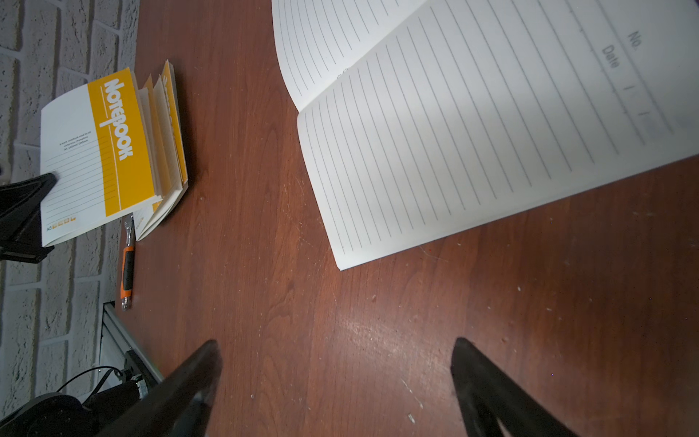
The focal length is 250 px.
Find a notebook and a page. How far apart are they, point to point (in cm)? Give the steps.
Notebook: at (107, 155), depth ≈ 31.6 cm
Page: at (508, 103), depth ≈ 13.1 cm
Offset in the image plane ≈ 39.0 cm
Depth offset = 31.6 - 13.1 = 18.5 cm
Distance = √(offset in the image plane² + depth offset²) = √(39.0² + 18.5²) = 43.2 cm
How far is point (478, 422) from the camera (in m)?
0.080
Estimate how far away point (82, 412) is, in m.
0.349
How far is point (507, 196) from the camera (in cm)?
13.0
